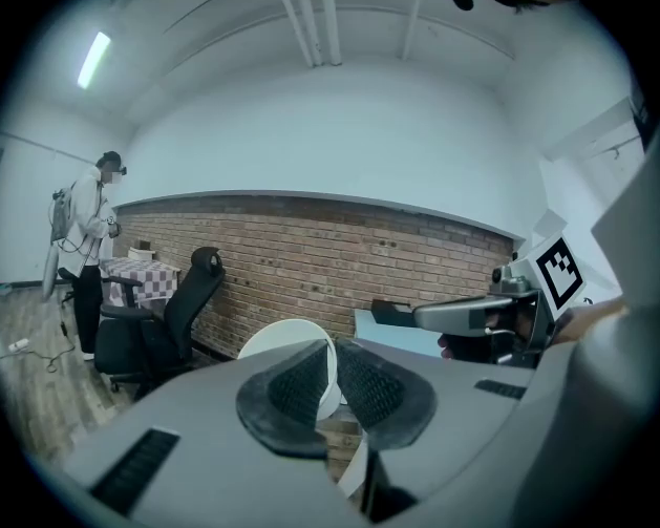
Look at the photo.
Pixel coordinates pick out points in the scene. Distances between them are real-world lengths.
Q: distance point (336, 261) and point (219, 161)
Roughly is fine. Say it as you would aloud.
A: one hundred nineteen centimetres
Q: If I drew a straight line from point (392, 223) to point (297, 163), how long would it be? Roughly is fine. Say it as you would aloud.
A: seventy-one centimetres
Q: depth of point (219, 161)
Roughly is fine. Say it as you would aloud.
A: ninety-five centimetres
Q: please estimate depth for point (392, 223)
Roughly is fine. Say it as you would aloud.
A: ninety-six centimetres
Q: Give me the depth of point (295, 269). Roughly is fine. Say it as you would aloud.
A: one hundred four centimetres
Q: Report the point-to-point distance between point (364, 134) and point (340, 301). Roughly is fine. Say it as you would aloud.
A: one hundred nine centimetres
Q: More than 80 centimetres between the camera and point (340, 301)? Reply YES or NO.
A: YES
